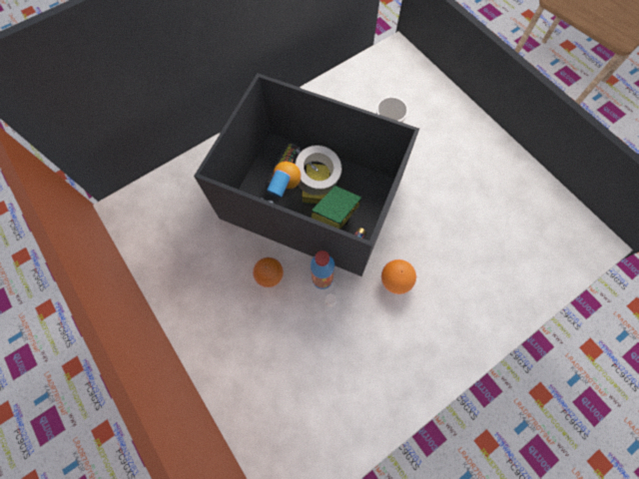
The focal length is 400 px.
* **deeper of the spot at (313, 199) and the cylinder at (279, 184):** The spot at (313, 199).
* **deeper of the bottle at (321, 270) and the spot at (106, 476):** The spot at (106, 476).
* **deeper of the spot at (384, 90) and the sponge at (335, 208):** The spot at (384, 90).
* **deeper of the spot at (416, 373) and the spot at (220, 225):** The spot at (220, 225).
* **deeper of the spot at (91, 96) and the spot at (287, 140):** The spot at (287, 140).
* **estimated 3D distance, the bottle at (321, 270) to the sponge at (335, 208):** 167 mm.
